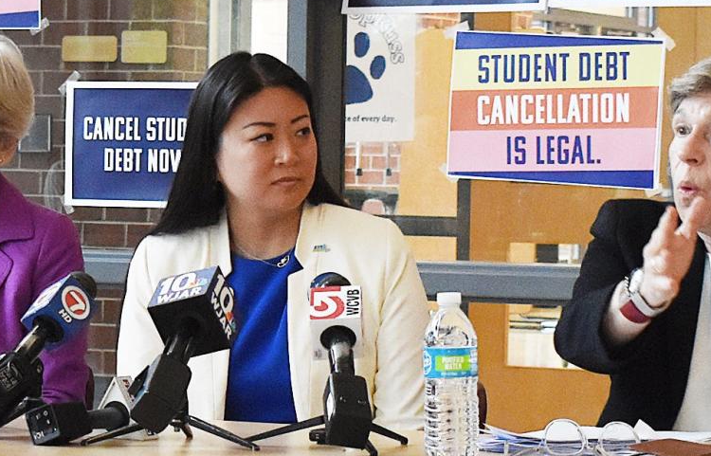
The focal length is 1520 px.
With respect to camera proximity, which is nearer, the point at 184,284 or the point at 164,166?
the point at 184,284

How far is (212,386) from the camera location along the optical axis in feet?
9.52

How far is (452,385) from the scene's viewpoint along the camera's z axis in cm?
236

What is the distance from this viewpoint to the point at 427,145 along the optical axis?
13.6 feet

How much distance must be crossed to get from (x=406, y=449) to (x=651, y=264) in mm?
522

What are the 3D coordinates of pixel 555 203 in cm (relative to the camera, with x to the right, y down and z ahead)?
(53, -7, 404)

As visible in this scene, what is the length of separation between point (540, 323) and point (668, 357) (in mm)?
1298

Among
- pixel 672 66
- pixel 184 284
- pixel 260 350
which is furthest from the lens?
pixel 672 66

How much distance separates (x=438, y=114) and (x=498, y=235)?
1.20 ft

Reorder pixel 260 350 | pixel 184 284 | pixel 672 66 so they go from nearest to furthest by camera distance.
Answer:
pixel 184 284 < pixel 260 350 < pixel 672 66

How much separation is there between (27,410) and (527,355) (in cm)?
186

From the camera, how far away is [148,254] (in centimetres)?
305

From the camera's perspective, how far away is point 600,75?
3.97m

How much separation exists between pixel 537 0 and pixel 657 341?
4.98 feet

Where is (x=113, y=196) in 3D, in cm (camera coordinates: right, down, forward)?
(-70, -9, 441)

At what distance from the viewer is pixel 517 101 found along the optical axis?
159 inches

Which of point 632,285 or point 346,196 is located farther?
point 346,196

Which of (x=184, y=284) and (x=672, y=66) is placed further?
(x=672, y=66)

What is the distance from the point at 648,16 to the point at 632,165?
0.39m

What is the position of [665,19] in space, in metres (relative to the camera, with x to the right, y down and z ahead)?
(0.80, -0.54, 3.95)

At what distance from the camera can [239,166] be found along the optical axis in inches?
118

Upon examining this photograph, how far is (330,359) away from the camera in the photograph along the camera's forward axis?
2.50 m

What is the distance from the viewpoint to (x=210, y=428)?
2493 millimetres
